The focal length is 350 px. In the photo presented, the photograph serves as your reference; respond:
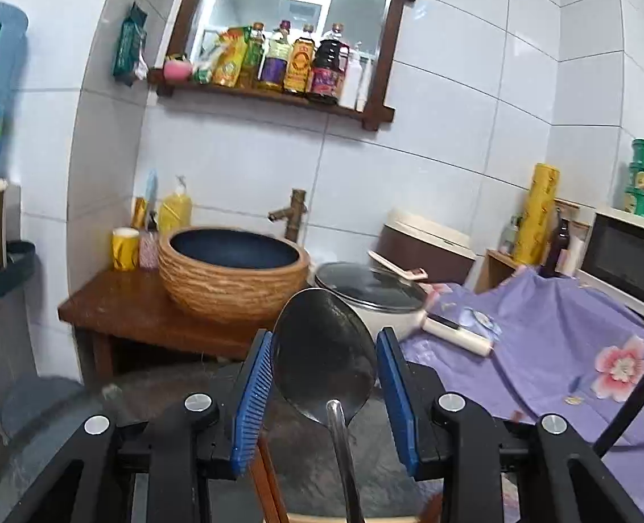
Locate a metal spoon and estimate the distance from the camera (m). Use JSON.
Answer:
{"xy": [325, 370], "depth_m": 0.124}

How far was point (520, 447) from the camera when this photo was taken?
63mm

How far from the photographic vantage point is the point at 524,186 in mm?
1180

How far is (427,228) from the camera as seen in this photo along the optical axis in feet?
3.126

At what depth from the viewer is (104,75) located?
0.629 metres

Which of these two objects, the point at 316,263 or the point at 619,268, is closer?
the point at 619,268

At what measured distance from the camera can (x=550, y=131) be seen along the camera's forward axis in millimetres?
1119

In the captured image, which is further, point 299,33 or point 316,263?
point 316,263

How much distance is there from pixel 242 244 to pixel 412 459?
965 mm

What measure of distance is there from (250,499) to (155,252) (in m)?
0.771

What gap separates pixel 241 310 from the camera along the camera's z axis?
0.733m

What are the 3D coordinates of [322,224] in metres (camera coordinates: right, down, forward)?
(0.001, -0.119, 1.128)

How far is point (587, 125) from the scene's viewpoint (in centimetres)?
91.9

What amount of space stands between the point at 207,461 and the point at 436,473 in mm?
51

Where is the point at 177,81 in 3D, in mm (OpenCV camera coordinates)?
(-423, -517, 853)

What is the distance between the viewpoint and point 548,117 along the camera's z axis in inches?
43.37

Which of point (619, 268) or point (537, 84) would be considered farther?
point (537, 84)

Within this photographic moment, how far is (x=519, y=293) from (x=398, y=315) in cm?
49.1
